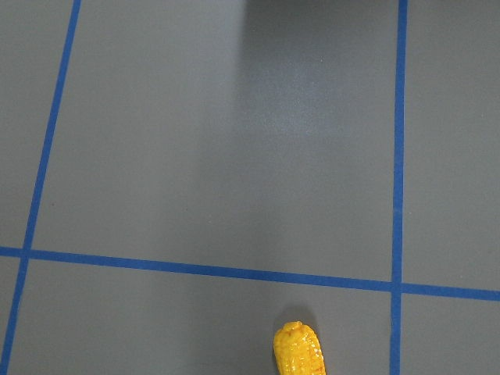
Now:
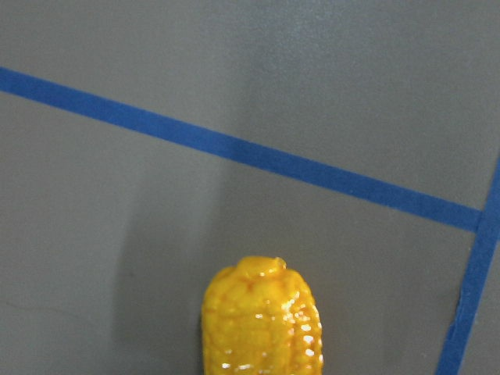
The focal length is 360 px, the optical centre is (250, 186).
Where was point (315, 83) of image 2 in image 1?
[307, 242]
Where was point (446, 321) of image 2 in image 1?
[388, 334]
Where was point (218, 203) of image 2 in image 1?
[278, 301]
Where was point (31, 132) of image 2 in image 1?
[196, 286]
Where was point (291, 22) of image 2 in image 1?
[292, 219]
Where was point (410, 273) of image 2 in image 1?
[367, 315]
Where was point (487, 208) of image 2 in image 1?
[393, 280]
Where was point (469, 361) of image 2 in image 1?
[403, 350]
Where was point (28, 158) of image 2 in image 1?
[197, 297]
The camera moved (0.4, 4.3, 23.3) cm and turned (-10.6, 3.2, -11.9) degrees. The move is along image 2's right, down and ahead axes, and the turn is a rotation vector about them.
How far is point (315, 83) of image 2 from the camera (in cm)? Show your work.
Match in image 1: (307, 242)
Lens distortion: small
Corrected for the turn = (307, 242) rotated by (10.6, -3.2, 11.9) degrees = (280, 184)
Parallax in y = 184 - 83 = 101 px
Pixels from centre = 184 - 186 = -2 px
Depth = (focal length × move down - pixels from centre × move ahead) / parallax = (360 × 4.3 - (-2) × 23.3) / 101 = (1548 - (-46.6)) / 101 = 1594.6 / 101 = 15.8 cm
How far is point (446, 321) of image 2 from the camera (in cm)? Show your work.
Match in image 1: (388, 334)
Lens distortion: small
Corrected for the turn = (388, 334) rotated by (10.6, -3.2, 11.9) degrees = (334, 280)
Parallax in x = 334 - 446 = -112 px
Pixels from centre = 334 - 250 = 84 px
Depth = (focal length × move right - pixels from centre × move ahead) / parallax = (360 × 0.4 - 84 × 23.3) / (-112) = (144 - 1957.2) / (-112) = -1813.2 / (-112) = 16.2 cm
